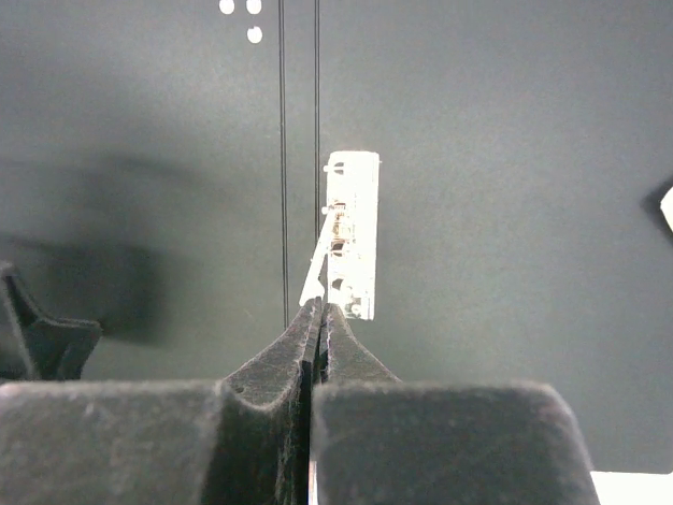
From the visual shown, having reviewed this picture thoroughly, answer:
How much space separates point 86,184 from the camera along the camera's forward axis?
10.09 inches

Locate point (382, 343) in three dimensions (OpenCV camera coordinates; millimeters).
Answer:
(29, 57, 265)

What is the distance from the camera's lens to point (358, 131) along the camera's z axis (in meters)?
0.240

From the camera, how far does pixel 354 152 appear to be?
0.794 feet

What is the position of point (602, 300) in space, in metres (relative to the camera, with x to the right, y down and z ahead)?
(0.163, 0.029, 0.253)

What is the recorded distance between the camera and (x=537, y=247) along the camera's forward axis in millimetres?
248

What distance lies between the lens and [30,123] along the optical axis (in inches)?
9.88

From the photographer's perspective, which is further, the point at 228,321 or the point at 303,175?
the point at 228,321

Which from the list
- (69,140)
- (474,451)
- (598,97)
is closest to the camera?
(474,451)

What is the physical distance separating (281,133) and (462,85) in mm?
105

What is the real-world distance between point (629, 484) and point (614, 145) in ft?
0.739

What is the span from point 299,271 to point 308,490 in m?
0.188

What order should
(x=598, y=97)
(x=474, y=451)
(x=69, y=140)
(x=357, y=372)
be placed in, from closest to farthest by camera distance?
1. (x=474, y=451)
2. (x=357, y=372)
3. (x=598, y=97)
4. (x=69, y=140)

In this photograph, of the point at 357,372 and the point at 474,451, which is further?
the point at 357,372

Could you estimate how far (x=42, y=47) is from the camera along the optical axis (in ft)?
0.794

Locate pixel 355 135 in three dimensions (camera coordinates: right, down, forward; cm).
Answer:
(1.1, -6.6, 24.0)

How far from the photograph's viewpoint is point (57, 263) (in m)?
0.268

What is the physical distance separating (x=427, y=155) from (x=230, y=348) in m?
0.171

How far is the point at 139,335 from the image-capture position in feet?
0.900

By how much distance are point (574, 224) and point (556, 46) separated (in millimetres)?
99

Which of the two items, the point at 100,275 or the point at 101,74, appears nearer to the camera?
the point at 101,74

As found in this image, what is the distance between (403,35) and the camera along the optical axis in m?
0.230

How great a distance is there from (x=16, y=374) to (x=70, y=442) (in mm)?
199
